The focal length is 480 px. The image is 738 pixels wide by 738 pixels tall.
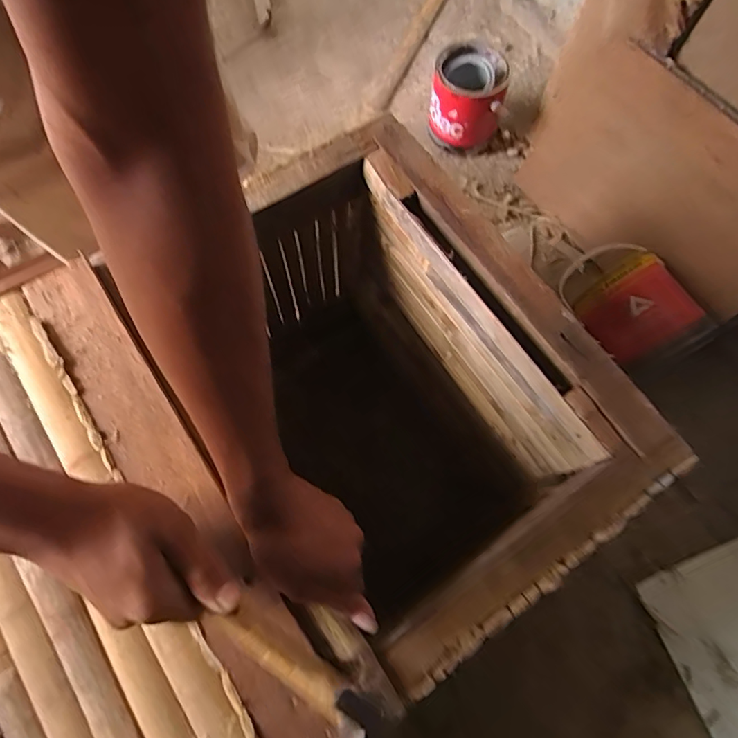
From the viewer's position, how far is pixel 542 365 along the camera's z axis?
444 millimetres

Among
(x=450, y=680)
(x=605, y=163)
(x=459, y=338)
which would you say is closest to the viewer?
(x=459, y=338)

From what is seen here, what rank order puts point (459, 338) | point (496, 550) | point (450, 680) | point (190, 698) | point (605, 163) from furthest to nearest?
point (605, 163) → point (450, 680) → point (459, 338) → point (496, 550) → point (190, 698)

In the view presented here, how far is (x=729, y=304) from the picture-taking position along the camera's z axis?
2.895ft

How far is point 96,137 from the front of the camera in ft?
0.62

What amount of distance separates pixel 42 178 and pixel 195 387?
576 mm

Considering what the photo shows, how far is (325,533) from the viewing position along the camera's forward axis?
35.4 centimetres

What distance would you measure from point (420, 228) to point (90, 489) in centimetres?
36.4

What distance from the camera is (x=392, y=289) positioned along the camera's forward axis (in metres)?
0.65

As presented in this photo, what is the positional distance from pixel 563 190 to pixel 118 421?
3.106 feet

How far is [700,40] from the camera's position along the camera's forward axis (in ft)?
2.90

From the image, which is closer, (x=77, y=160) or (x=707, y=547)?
(x=77, y=160)

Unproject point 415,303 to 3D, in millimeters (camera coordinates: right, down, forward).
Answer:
(58, -82, 602)

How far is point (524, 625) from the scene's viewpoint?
762 millimetres

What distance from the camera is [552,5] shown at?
1.11 m

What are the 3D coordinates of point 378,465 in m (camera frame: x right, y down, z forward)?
(0.021, 0.222, 1.106)

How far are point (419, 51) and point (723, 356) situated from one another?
0.96m

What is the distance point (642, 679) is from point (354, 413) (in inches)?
27.64

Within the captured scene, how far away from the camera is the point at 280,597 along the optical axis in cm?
35.8

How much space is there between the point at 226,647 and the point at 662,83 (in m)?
0.98

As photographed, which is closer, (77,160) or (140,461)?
(77,160)

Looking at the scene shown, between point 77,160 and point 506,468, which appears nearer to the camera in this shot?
point 77,160

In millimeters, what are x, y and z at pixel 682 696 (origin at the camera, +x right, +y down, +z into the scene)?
(457, 478, 702)
